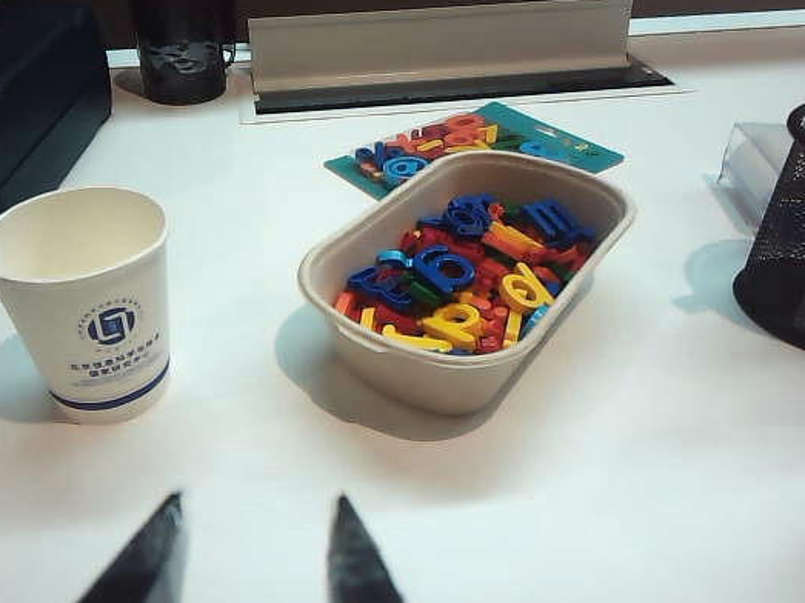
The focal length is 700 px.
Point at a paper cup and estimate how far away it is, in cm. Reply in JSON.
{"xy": [71, 260], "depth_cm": 31.8}
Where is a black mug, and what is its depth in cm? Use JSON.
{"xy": [183, 11], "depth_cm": 57.9}
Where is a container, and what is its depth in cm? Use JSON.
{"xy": [430, 380], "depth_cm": 28.4}
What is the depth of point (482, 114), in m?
0.574
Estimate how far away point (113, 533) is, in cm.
26.4
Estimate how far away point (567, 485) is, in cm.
27.7
